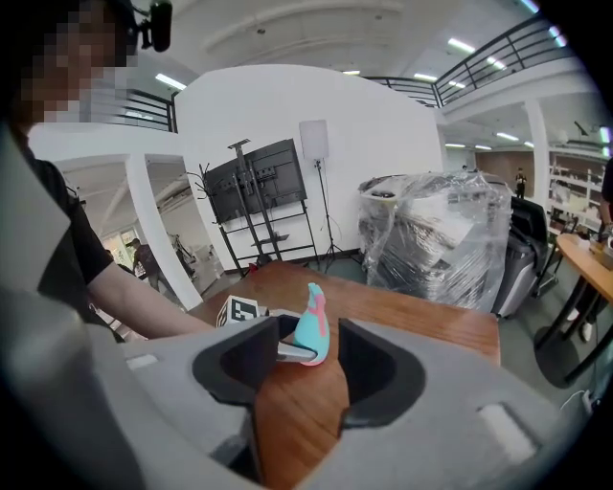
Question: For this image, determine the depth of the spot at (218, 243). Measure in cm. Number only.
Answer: 223.2

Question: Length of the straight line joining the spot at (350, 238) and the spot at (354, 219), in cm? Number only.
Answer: 26.1

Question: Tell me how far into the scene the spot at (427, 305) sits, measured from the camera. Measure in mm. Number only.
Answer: 327

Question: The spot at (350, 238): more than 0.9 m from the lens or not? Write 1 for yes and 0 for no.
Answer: 1

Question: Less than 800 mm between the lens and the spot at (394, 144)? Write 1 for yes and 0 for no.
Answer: 0

